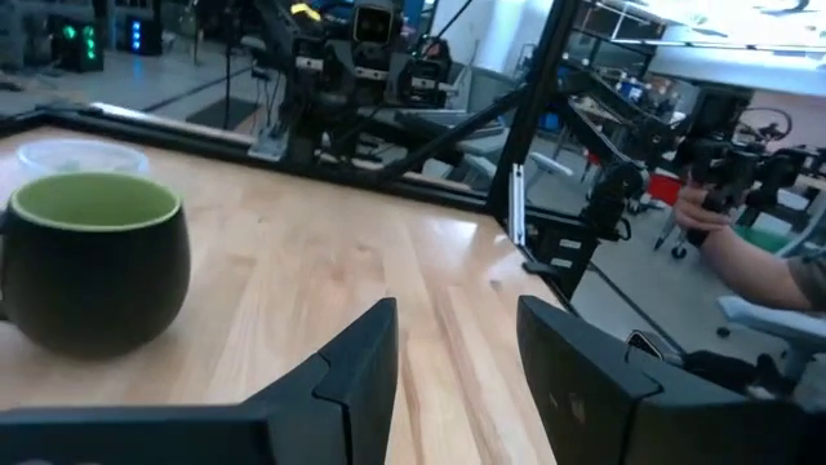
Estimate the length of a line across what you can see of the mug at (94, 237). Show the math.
Actual span ≈ 12.4 cm
Edges: (94, 172), (94, 357)
Apparent span = 357 - 172 = 185 px
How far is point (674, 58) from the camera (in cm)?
402.5
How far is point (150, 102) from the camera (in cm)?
381.0
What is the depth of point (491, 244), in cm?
64.5
